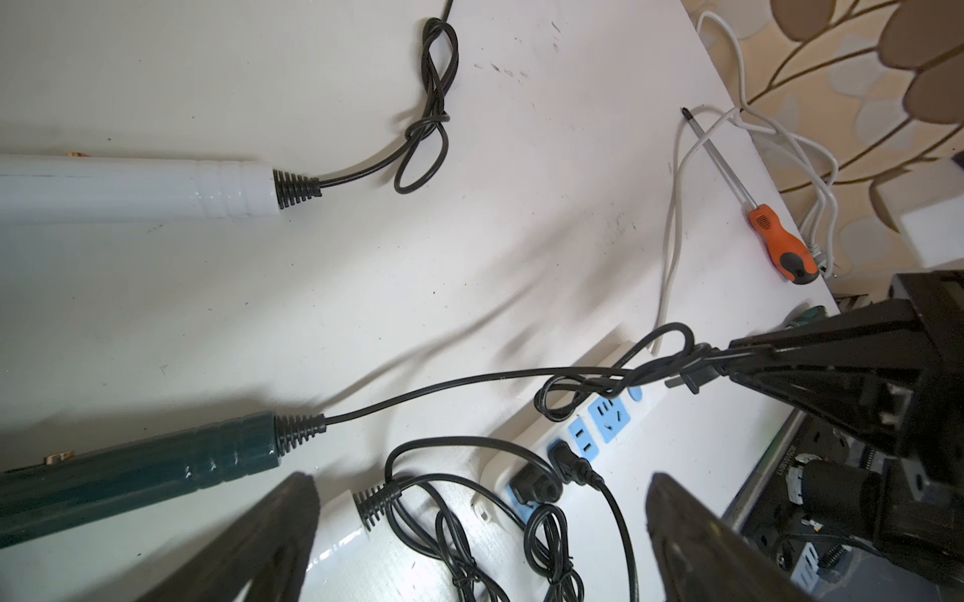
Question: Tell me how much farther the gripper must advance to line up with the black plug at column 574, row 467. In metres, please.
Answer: Around 0.101 metres forward.

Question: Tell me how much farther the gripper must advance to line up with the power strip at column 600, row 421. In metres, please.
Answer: Around 0.145 metres forward.

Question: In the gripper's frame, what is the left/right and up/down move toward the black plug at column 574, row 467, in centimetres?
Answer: To line the gripper up with the black plug at column 574, row 467 in its own frame, it should move 6.7 centimetres right and 12.0 centimetres down.

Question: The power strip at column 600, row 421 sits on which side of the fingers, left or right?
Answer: Going by the photo, right.

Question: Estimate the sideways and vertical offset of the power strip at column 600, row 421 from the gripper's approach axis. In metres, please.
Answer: The in-plane displacement from the gripper axis to the power strip at column 600, row 421 amounts to 0.101 metres right and 0.123 metres down.

